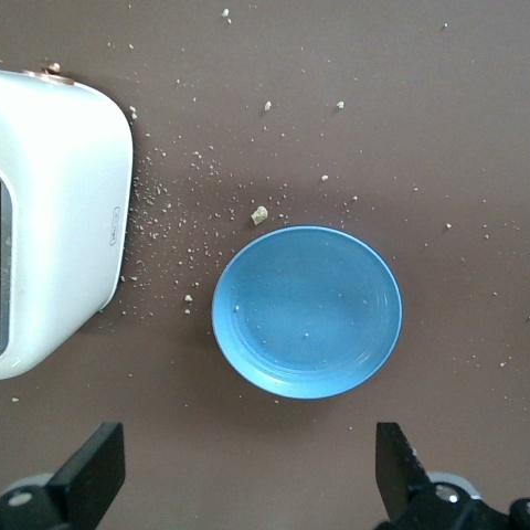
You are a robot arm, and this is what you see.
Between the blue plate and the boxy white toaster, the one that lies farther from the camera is the blue plate.
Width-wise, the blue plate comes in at 0.196 metres.
